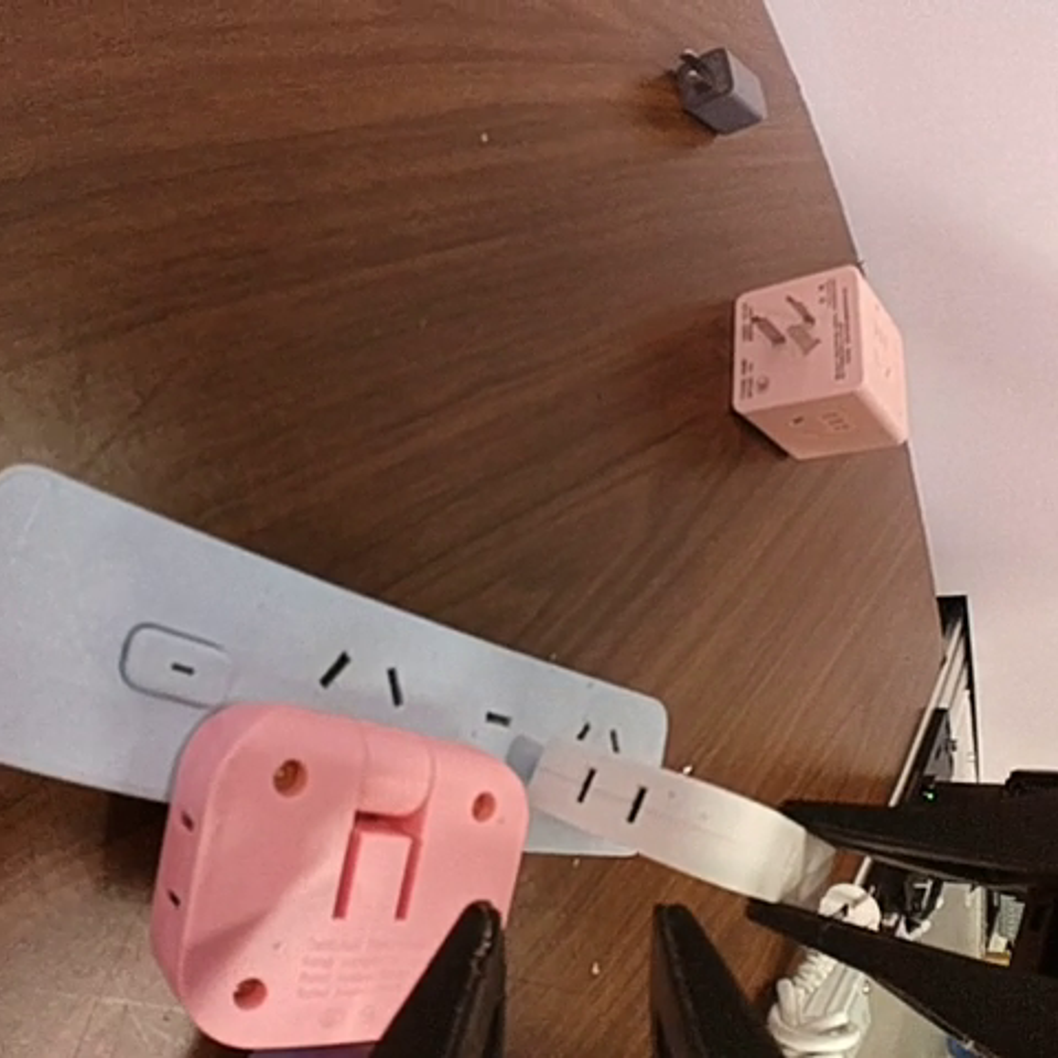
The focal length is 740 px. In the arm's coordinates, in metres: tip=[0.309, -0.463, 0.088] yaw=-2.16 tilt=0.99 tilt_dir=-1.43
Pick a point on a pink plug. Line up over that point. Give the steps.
Pink plug: pixel (333, 843)
Spot straight below the gripper: (417, 883)
Error right in the picture ≈ -0.017 m
Error up in the picture ≈ 0.009 m
Picture right, in the arm's axes = (cos(yaw), sin(yaw)) = (cos(-2.16), sin(-2.16)) = (-0.556, -0.831)
Picture up, in the arm's axes = (-sin(yaw), cos(yaw)) = (0.831, -0.556)
Move = error right × picture right + error up × picture up = -0.017 × (-0.556, -0.831) + 0.009 × (0.831, -0.556) = (0.017, 0.009) m
New position = tip + move = (0.309, -0.463) + (0.017, 0.009) = (0.326, -0.454) m
Length of the move = √(0.017² + 0.009²) = 0.019 m
Already lined up (within 0.02 m)? 0.019 < 0.02, so yes
